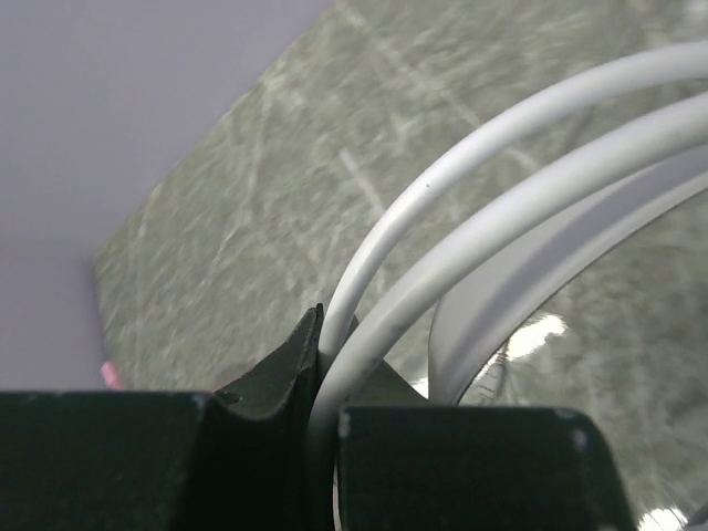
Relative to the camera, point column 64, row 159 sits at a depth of 53 centimeters.
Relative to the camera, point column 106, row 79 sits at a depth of 47 centimeters.
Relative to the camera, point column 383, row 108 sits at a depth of 42 centimeters.
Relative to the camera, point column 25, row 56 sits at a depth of 42 centimeters.
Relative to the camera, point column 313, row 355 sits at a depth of 10 centimeters.
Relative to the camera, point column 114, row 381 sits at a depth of 39 centimeters.
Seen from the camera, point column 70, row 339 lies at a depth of 61 centimeters.
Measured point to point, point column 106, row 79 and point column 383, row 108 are 31 centimeters apart.
